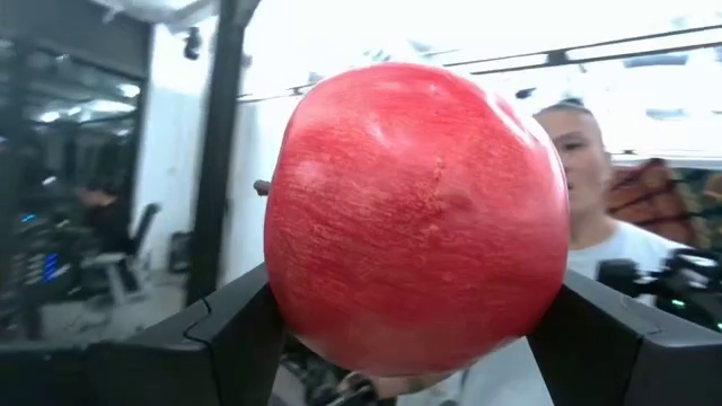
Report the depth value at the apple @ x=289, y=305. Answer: It's 8.1 centimeters away.
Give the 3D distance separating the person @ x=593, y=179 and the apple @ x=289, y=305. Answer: Looks like 64.3 centimeters.
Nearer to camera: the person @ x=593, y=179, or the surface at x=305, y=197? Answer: the surface at x=305, y=197
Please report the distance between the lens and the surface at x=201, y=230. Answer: 48.8 centimeters or so.
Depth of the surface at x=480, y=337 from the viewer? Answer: 7.7 centimeters, roughly.
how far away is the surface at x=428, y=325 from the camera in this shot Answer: Approximately 7.5 centimeters.
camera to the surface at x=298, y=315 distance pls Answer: The depth is 8.0 centimeters.
